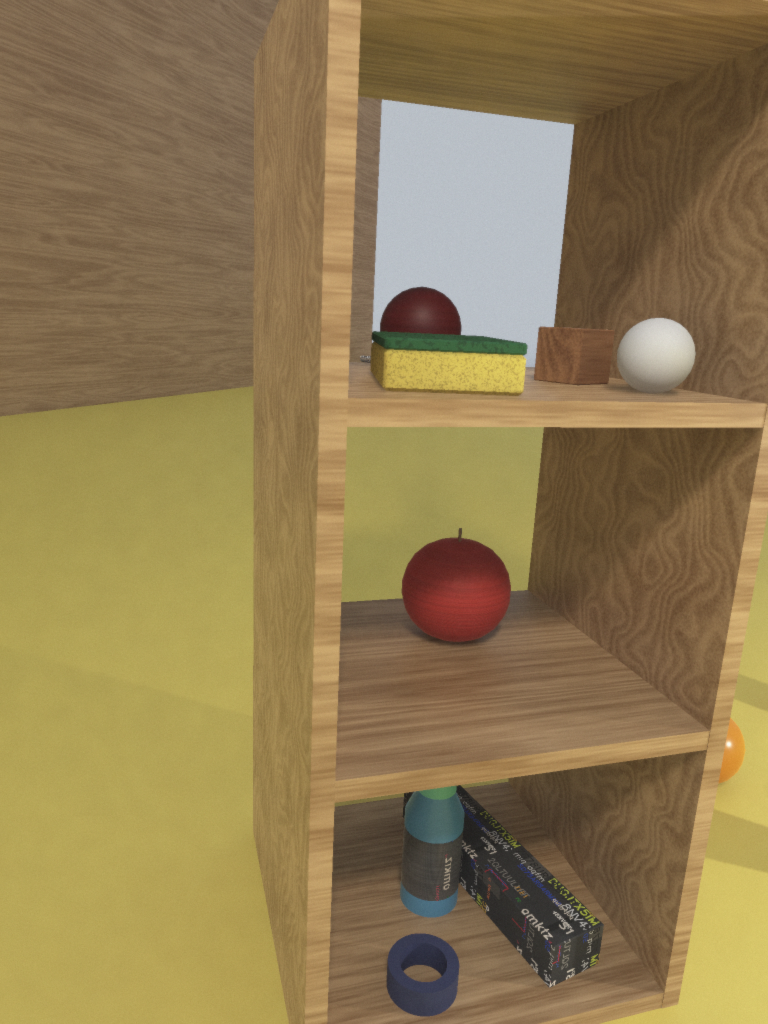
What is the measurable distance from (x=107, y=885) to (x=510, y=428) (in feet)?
9.20

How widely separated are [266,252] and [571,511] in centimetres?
31.0

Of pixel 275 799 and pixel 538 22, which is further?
pixel 275 799

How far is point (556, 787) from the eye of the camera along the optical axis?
65.1cm

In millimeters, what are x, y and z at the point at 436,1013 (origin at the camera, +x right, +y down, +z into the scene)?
(34, 327, 492)

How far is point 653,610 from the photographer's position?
515mm

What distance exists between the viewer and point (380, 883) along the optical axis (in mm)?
603

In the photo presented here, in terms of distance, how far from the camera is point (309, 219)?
0.35m

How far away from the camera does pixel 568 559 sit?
24.44 inches

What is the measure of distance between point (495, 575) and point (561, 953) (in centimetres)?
25.9

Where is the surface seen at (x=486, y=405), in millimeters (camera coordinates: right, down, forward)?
(50, -52, 367)

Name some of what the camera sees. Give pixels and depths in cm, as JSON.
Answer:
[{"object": "ball", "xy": [656, 355], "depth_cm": 41.7}]

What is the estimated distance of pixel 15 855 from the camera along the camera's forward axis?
0.63 meters

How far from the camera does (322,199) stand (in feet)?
1.06

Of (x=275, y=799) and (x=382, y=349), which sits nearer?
(x=382, y=349)

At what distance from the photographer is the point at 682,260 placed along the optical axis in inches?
18.74

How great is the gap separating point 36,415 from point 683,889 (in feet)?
9.83

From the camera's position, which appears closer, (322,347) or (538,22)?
(322,347)
